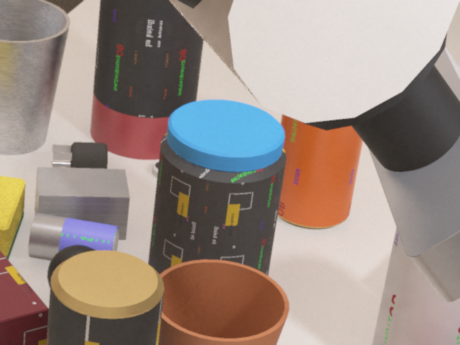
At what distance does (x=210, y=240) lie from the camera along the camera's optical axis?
0.99 m

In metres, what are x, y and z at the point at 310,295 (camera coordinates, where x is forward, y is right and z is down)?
(1.061, 0.060, 0.090)

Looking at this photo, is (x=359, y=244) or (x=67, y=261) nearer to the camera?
(x=67, y=261)

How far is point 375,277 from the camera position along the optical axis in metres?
1.09

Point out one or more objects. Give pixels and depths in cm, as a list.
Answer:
- jar (218, 185): 97.2 cm
- battery (67, 234): 104.0 cm

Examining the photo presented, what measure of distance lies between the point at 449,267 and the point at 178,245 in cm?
38.9

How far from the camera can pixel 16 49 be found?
112.3cm

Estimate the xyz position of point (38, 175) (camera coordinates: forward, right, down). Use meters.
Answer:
(1.090, -0.145, 0.002)

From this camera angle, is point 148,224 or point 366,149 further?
point 366,149

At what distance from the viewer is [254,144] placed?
0.98 m

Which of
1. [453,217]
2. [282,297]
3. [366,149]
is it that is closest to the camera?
[453,217]

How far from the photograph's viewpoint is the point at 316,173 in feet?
3.64

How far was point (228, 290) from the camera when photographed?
0.95 m

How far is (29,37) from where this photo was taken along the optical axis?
120.7 cm

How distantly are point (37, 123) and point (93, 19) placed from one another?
0.28 m

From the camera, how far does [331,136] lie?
1.09 m

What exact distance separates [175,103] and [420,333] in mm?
341

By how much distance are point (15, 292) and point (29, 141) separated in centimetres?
31.2
